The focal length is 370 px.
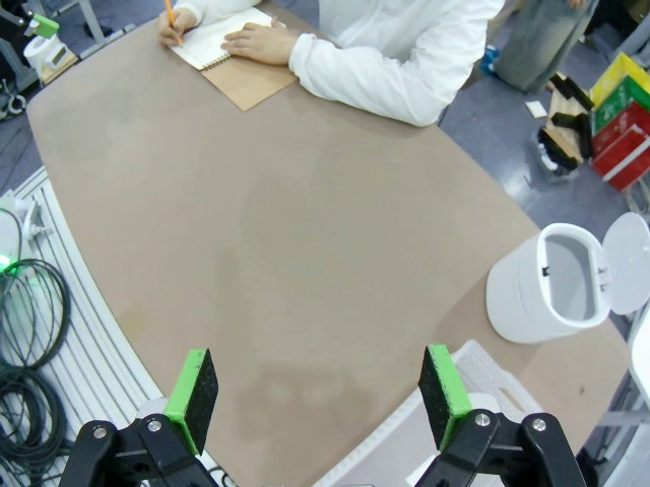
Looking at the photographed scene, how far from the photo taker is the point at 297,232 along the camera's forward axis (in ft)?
1.688

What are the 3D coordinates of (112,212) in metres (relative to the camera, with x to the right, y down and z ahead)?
(-0.328, -0.061, 0.502)

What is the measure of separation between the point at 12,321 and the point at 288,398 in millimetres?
614

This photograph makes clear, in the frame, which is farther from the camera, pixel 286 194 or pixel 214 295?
pixel 286 194

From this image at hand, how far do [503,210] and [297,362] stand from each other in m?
0.404

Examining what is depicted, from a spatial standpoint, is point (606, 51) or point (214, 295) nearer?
point (214, 295)

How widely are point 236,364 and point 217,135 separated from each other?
357mm

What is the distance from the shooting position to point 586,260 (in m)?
0.417

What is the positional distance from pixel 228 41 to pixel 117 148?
293 mm

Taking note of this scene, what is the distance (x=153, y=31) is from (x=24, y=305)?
649mm

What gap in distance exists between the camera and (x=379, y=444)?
0.422m

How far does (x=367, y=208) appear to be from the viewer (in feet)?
1.758

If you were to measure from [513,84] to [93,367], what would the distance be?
94.14 inches

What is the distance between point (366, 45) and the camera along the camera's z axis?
0.651 meters

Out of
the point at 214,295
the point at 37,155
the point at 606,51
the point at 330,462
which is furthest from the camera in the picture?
the point at 606,51

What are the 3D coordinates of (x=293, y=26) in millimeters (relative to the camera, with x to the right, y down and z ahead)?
(-67, -470, 670)

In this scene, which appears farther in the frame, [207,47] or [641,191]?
[641,191]

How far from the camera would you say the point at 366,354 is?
0.464 meters

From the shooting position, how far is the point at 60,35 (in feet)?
6.275

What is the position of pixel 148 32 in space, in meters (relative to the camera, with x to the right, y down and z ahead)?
(-0.392, -0.487, 0.653)

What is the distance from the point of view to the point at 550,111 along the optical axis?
186.5 centimetres

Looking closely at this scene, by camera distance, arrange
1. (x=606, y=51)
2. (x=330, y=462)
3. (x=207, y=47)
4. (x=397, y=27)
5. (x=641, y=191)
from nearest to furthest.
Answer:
(x=330, y=462) → (x=397, y=27) → (x=207, y=47) → (x=641, y=191) → (x=606, y=51)

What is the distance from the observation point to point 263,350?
45.6 cm
